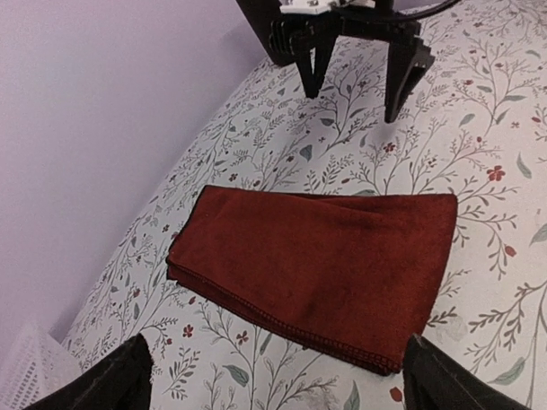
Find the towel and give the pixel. (323, 261)
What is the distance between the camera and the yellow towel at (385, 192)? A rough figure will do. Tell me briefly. I can't spot any yellow towel.
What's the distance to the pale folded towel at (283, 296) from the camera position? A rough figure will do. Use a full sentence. I don't see any pale folded towel in this image.
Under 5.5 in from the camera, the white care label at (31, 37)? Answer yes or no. I don't see any white care label in this image.
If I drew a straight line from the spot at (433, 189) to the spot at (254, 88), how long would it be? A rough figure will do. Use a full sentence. The vector from the spot at (433, 189) to the spot at (254, 88) has a length of 20 in.
